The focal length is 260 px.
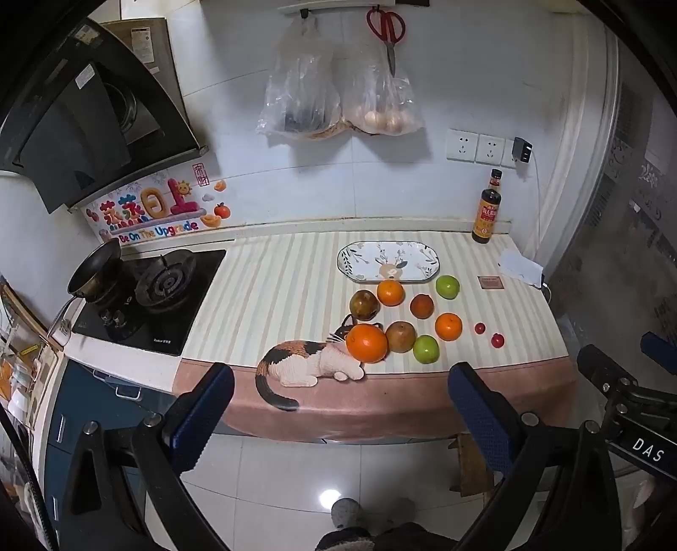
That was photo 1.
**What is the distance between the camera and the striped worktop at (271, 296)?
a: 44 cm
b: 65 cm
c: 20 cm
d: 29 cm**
b

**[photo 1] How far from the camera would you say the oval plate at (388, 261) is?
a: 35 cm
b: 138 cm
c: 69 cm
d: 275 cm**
c

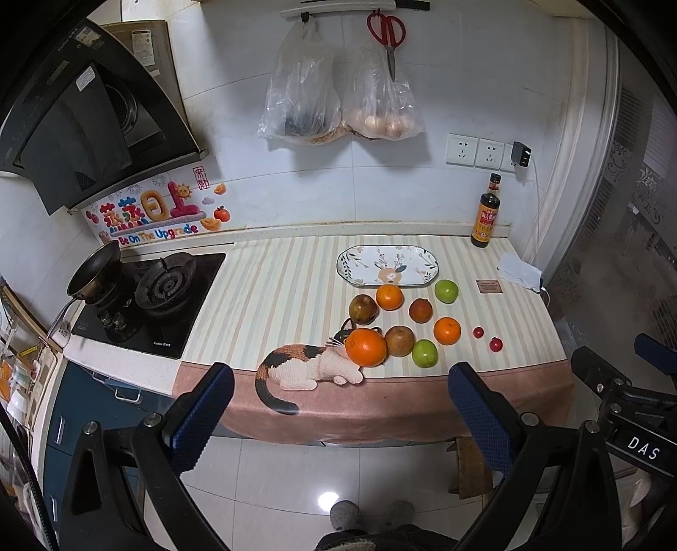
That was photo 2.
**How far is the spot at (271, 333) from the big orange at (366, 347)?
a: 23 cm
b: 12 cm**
a

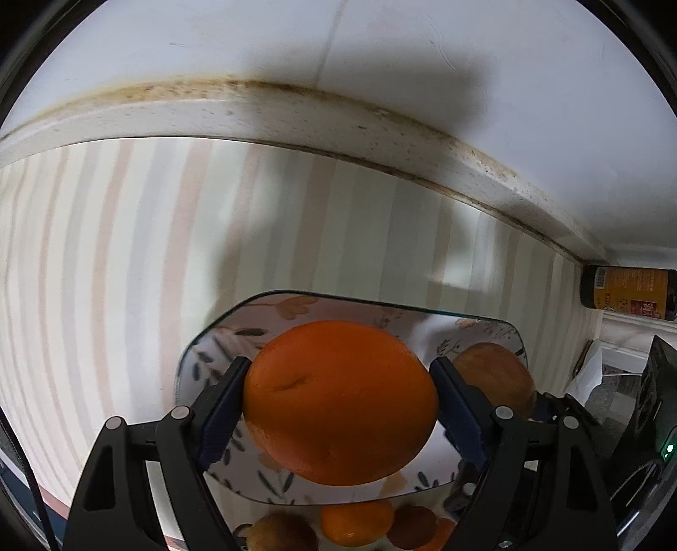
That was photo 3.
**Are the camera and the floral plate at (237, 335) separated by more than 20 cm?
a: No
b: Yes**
a

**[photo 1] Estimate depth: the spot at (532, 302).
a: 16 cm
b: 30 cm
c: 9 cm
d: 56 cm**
d

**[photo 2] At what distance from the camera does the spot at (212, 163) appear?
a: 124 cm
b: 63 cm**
b

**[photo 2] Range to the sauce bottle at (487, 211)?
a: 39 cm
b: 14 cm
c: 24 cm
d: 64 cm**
d

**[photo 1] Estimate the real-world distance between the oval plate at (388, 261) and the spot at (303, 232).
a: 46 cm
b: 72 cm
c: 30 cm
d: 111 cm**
c

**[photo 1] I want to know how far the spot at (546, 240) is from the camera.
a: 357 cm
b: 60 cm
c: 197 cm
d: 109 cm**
b

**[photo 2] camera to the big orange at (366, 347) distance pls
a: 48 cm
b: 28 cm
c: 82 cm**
a

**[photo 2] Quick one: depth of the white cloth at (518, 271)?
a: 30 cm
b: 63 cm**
b

